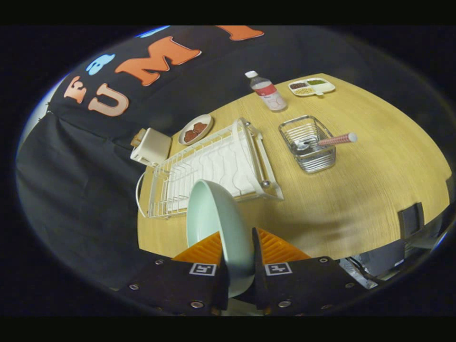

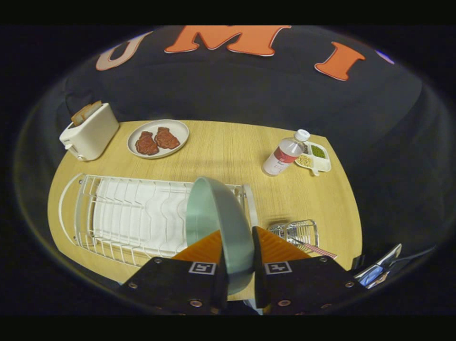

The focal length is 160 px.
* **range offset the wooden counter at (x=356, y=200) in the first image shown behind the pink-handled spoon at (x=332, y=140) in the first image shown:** 3.8 cm.
